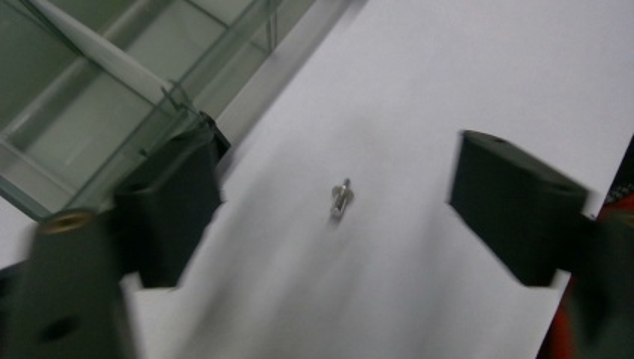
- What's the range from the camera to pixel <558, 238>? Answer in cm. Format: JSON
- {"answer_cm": 7.0}
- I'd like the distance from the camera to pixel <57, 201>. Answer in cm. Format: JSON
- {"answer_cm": 12.4}
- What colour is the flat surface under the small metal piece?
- White or pale grey
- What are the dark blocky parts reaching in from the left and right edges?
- They are the fingers of the gripper.
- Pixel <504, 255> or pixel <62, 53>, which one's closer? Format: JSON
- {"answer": "pixel <504, 255>"}
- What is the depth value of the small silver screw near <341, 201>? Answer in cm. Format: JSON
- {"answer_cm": 13.2}
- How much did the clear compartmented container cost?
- The photo can't tell me that.
